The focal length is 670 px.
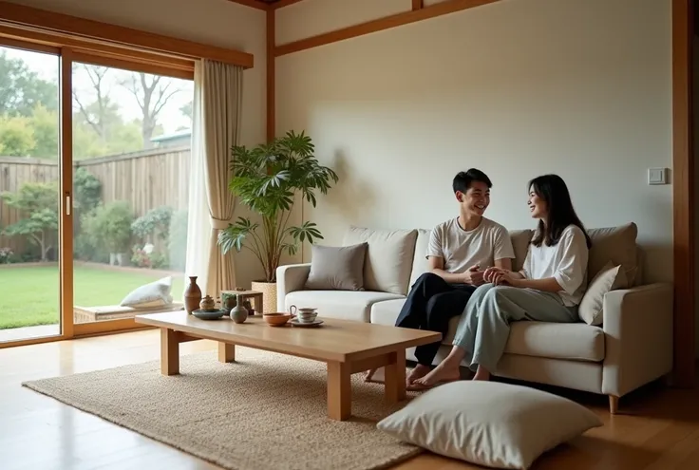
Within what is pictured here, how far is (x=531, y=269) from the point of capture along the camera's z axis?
12.2ft

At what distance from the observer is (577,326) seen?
313 centimetres

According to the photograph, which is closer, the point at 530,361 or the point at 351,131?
the point at 530,361

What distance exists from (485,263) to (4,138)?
3416 mm

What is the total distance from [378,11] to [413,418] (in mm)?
3592

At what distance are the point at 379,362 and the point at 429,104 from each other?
7.92 feet

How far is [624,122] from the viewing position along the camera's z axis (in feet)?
12.8

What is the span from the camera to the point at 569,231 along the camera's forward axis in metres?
3.46

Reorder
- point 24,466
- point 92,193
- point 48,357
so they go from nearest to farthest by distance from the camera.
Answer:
point 24,466
point 48,357
point 92,193

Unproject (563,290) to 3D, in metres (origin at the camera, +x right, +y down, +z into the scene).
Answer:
(1.09, 0.28, 3.41)

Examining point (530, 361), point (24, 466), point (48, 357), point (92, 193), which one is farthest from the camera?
point (92, 193)

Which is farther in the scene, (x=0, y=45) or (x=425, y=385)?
(x=0, y=45)

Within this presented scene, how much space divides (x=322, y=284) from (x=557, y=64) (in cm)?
211

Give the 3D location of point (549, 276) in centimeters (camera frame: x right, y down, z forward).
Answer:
(105, 22, 351)

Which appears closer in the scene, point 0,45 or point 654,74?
point 654,74

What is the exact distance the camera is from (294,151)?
18.3ft

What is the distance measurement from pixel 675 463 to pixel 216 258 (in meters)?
4.03

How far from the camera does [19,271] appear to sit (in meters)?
4.75

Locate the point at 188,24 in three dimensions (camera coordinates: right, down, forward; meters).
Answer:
(-1.32, -1.73, 5.49)

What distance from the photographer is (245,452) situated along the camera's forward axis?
8.21ft

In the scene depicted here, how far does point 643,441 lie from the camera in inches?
106

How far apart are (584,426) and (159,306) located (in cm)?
387

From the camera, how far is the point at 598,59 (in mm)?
4004
